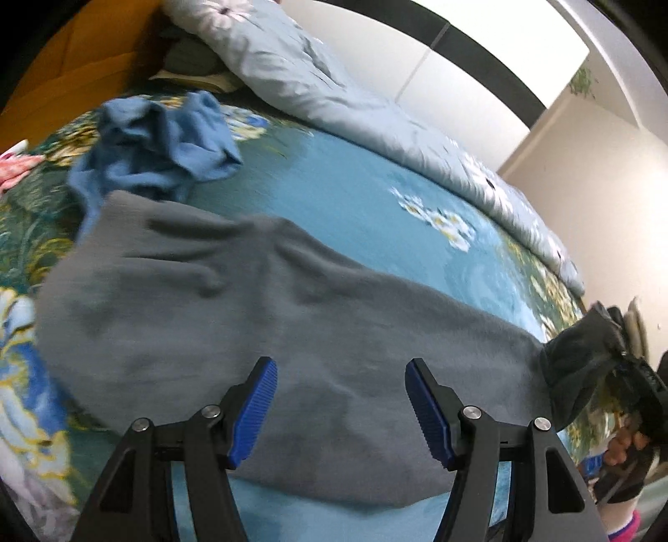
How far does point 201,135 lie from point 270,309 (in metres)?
0.207

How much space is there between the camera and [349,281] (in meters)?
0.215

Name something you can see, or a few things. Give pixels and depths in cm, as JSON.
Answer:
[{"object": "grey knit garment", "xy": [258, 325], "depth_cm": 16.7}, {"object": "blue flowered bed sheet", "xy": [342, 196], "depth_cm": 36.8}, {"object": "crumpled blue garment", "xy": [162, 141], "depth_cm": 16.3}, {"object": "pale blue quilt", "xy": [354, 100], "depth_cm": 56.0}]

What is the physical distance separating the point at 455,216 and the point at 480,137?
160.7 cm

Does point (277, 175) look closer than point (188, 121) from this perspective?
No

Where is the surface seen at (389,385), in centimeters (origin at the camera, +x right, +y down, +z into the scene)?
(4.1, 7.2, 18.9)

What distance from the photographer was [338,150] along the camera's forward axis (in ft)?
1.559

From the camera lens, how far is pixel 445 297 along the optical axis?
0.857 feet

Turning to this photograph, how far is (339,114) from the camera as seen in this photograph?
49.1 cm

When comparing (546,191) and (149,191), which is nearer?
(149,191)

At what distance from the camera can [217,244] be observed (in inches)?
6.52

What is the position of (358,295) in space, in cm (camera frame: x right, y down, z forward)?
(1.8, 0.2, 21.6)

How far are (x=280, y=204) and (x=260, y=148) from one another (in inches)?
6.31

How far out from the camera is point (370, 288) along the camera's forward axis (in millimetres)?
222

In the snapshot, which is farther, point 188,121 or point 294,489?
point 188,121

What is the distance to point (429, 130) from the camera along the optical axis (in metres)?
0.748

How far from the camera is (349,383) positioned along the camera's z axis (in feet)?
0.578

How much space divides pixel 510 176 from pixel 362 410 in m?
3.909
